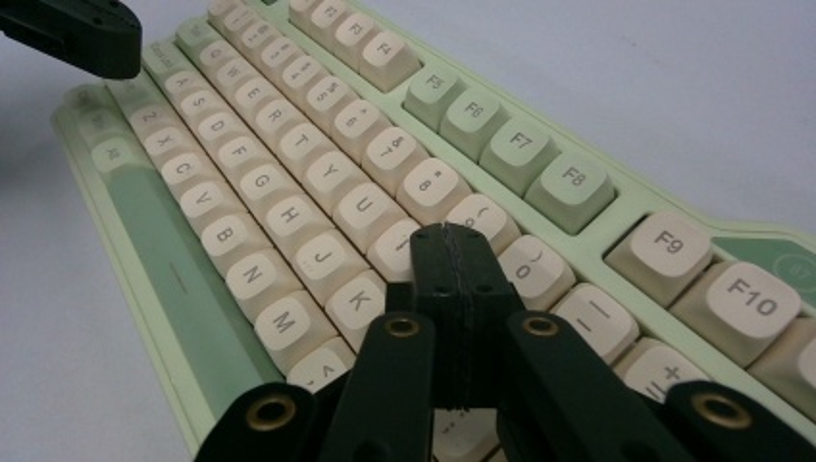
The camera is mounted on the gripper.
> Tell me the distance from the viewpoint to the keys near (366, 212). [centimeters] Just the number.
12.5
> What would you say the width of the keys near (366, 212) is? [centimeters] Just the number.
1.7
